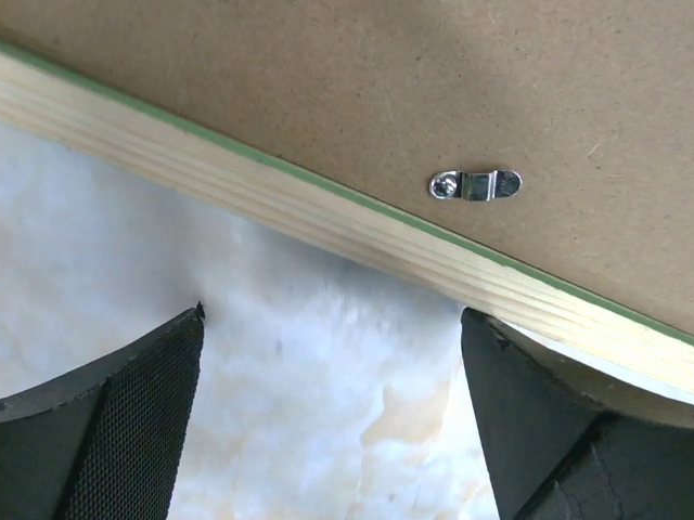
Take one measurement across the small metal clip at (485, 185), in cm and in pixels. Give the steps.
Actual span ≈ 2.6 cm
Endpoints: (428, 187), (520, 185)
Span in the image = √((520 − 428)² + (187 − 185)²) = 92 px
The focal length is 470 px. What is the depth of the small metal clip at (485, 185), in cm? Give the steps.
Depth = focal length × actual span ÷ span in the image = 470 × 2.6 ÷ 92 = 13.3 cm
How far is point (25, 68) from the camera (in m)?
0.12
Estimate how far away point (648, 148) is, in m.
0.13
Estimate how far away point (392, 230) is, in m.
0.14
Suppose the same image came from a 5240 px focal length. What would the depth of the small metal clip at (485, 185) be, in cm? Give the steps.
Depth = focal length × actual span ÷ span in the image = 5240 × 2.6 ÷ 92 = 148.1 cm
